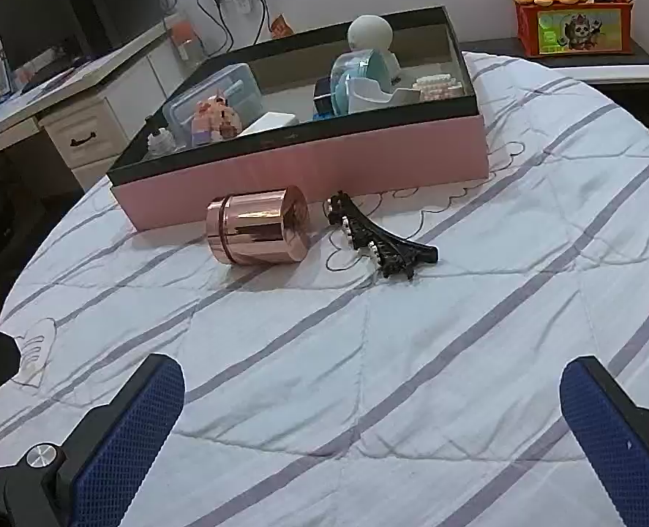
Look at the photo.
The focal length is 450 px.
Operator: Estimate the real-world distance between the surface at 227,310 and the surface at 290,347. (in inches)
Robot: ~2.1 inches
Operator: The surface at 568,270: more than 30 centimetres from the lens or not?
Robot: Nope
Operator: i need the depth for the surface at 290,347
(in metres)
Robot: It's 0.226 metres away.
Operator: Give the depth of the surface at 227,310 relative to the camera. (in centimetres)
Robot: The surface at 227,310 sits about 25.9 centimetres away.
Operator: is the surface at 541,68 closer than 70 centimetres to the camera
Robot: Yep
